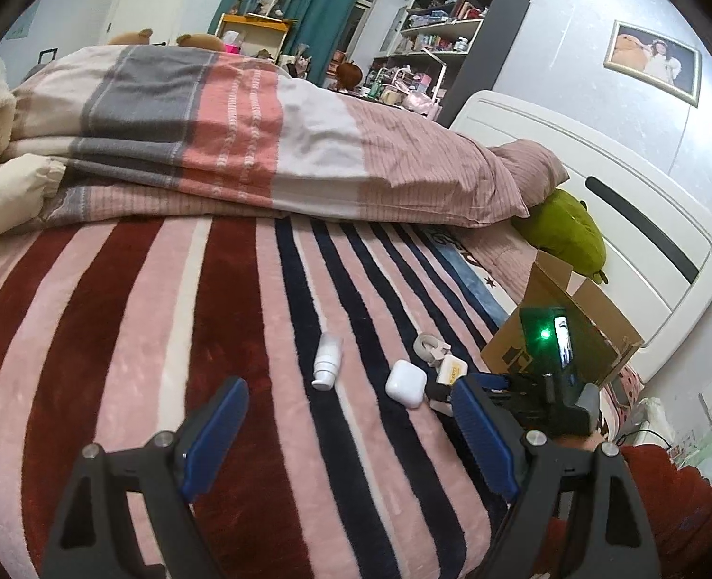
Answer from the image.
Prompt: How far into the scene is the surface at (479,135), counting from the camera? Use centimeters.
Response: Approximately 123.7 cm.

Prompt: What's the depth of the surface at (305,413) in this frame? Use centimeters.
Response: The camera is 23.3 cm from the surface at (305,413).

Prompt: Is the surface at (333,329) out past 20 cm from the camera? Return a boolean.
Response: true

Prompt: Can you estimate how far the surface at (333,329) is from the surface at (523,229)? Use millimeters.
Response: Approximately 745 mm.

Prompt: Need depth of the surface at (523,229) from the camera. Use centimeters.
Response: The camera is 78.4 cm from the surface at (523,229).

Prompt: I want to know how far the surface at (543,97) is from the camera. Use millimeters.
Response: The depth is 992 mm.

